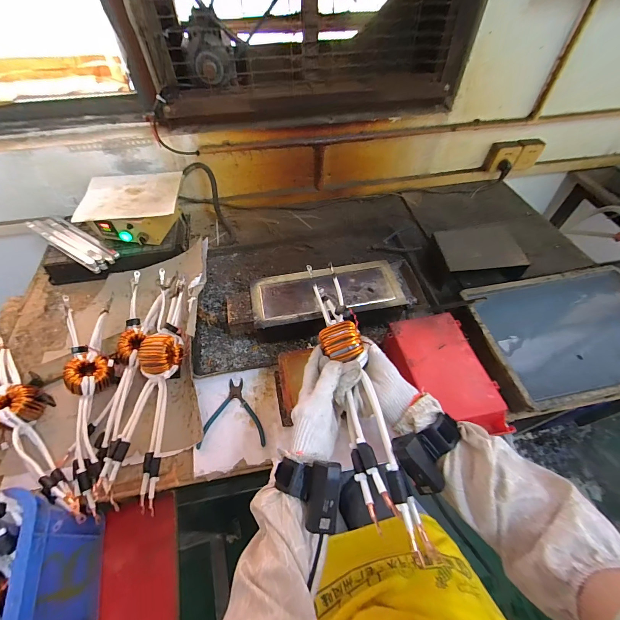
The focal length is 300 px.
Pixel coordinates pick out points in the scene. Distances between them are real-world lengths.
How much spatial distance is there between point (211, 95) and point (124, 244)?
0.475 metres

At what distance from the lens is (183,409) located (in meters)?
0.645

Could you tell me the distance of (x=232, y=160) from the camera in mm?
946

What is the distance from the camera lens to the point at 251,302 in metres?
0.694

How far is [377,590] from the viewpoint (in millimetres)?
484

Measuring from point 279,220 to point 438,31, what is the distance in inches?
25.71

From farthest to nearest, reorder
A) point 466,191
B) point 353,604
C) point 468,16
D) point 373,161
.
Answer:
point 466,191 > point 373,161 > point 468,16 > point 353,604

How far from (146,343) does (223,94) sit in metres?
0.680

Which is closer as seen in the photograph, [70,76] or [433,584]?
[433,584]

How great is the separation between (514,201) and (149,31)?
1.251m

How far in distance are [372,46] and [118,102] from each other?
2.341ft

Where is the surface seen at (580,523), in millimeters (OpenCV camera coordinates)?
(257, 203, 290)

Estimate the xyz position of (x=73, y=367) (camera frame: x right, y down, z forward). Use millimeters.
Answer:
(-494, 120, 636)

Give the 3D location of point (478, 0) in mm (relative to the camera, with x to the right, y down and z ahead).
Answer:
(414, -758, 748)

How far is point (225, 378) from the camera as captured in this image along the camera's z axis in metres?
0.666

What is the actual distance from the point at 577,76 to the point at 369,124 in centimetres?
73.8

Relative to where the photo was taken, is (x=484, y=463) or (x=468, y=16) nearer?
(x=484, y=463)

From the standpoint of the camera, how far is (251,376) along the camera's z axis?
0.671 m

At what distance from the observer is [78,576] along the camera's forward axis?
1.614 feet

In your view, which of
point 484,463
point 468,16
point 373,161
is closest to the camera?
point 484,463

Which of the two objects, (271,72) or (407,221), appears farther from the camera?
(407,221)

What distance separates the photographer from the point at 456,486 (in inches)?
14.07

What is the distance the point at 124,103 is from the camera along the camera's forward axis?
856mm
